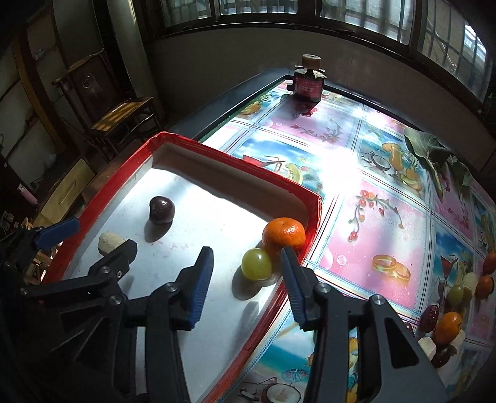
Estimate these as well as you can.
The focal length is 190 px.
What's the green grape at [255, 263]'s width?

Something like 2.3 cm.

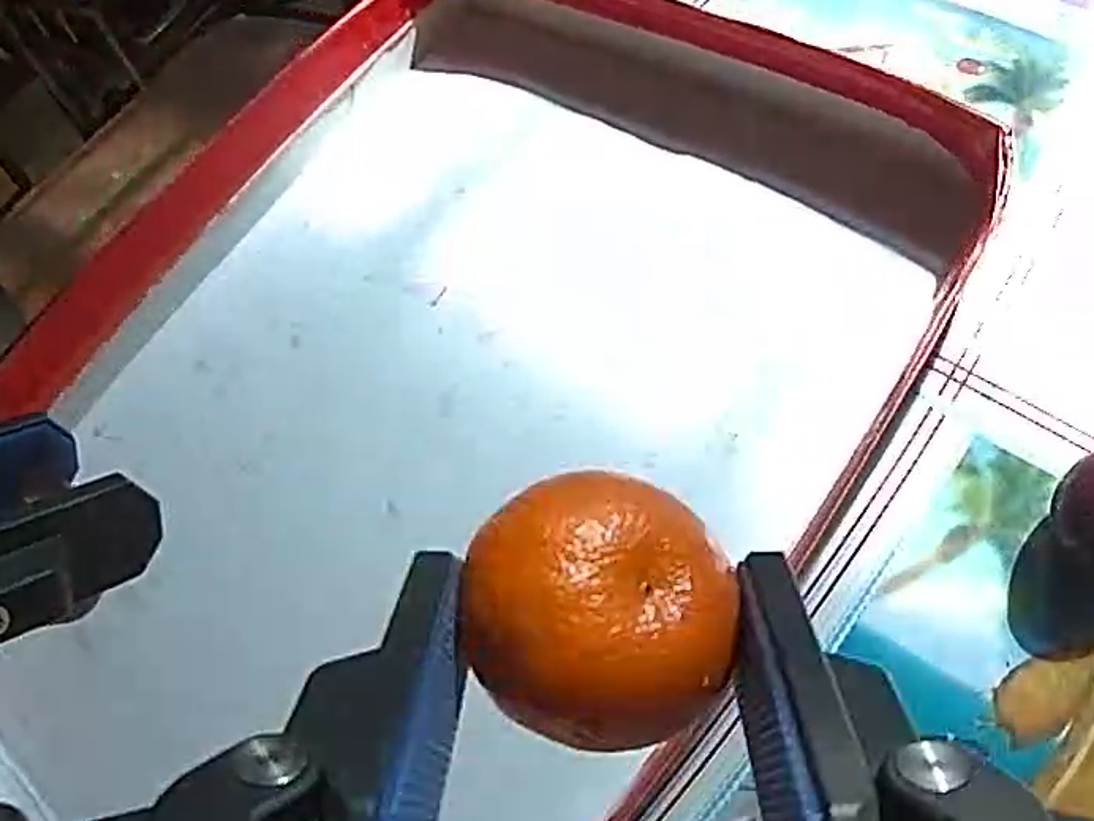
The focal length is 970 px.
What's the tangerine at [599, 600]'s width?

Something like 3.2 cm.

